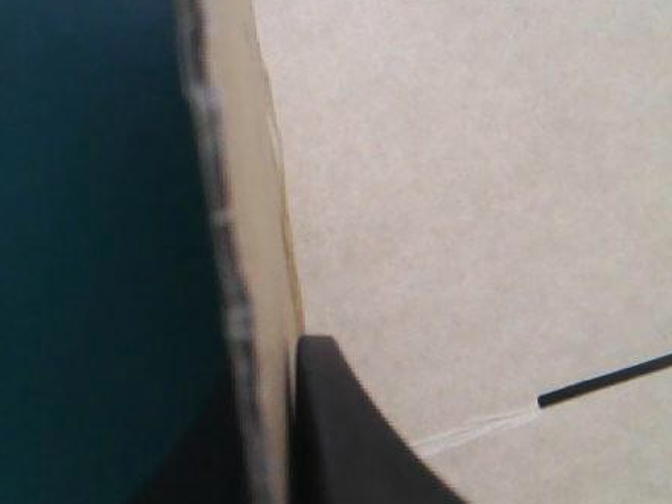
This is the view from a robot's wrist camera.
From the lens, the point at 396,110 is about 7.4 in away.
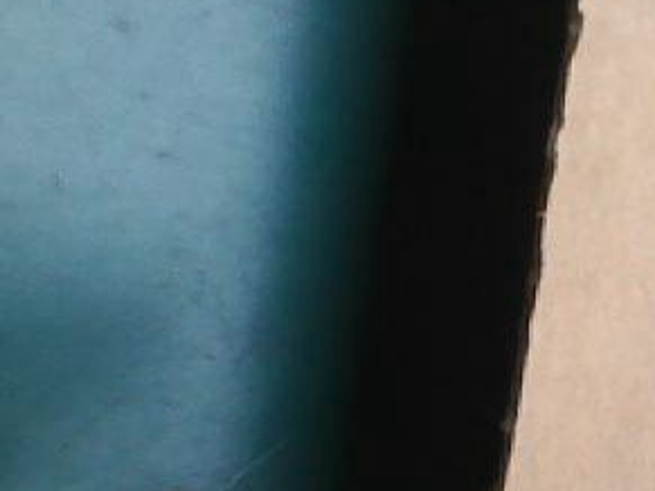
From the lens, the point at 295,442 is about 7.2 in away.
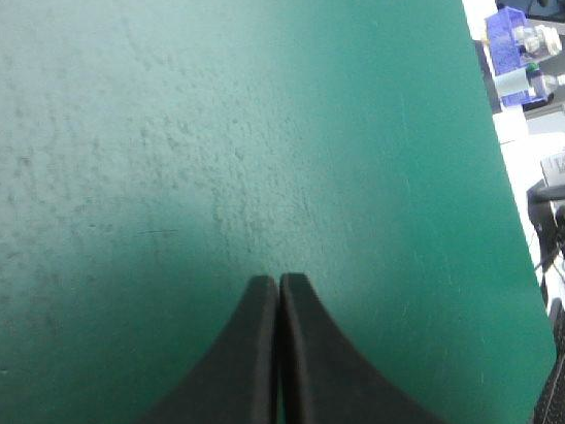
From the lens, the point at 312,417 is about 2.7 in away.
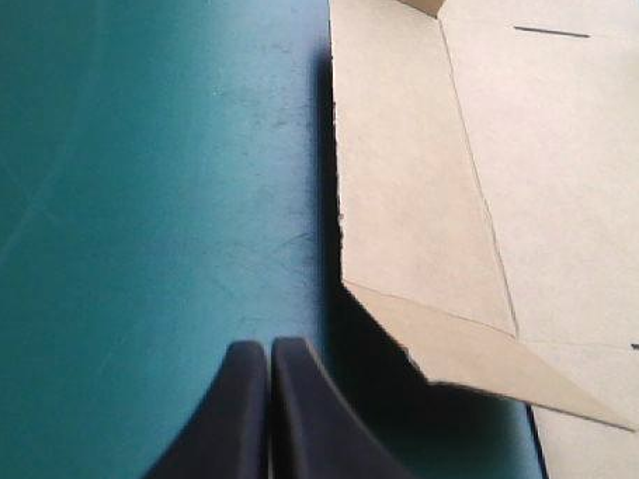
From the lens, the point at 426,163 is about 16.8 in away.
